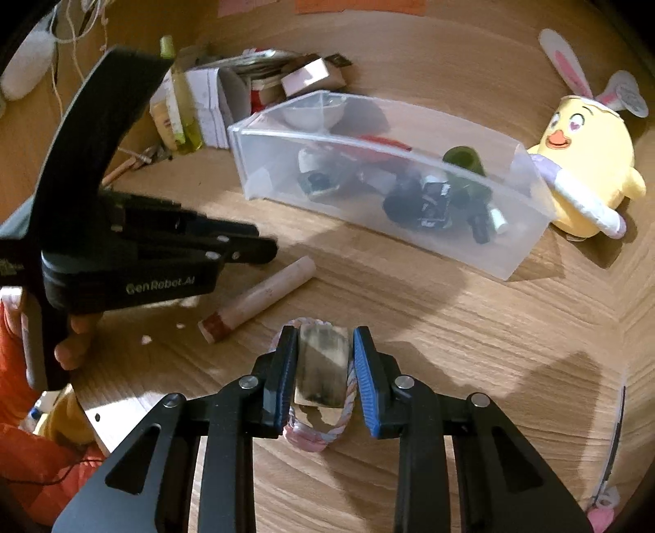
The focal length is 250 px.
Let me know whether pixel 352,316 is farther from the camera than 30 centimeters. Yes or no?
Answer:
no
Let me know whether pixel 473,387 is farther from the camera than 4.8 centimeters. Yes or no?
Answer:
yes
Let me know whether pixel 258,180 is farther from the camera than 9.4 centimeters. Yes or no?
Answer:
yes
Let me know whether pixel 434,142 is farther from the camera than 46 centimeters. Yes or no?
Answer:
no
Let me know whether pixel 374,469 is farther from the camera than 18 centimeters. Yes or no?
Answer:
no
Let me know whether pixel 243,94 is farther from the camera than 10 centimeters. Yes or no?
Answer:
yes
